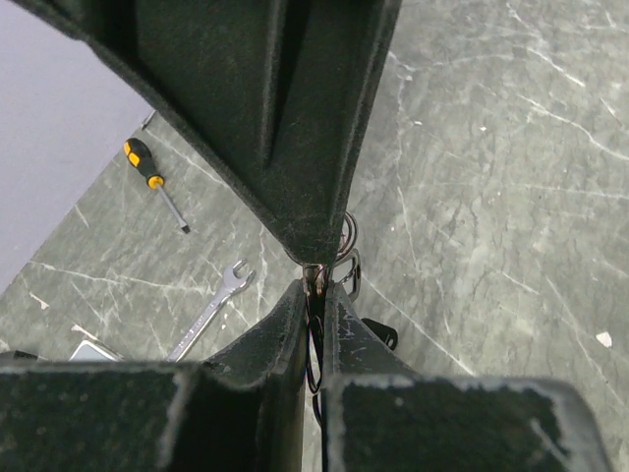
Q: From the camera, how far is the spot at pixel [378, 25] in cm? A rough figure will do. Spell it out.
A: nine centimetres
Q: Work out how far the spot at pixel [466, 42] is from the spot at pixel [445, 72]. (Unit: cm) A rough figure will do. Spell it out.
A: five centimetres
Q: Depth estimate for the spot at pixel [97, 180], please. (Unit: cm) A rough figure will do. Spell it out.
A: sixty-one centimetres
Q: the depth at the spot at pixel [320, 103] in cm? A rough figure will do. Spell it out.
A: ten centimetres
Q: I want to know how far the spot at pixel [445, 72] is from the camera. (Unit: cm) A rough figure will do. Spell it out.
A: forty-six centimetres
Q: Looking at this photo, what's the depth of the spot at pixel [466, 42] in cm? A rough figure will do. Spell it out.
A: forty-seven centimetres
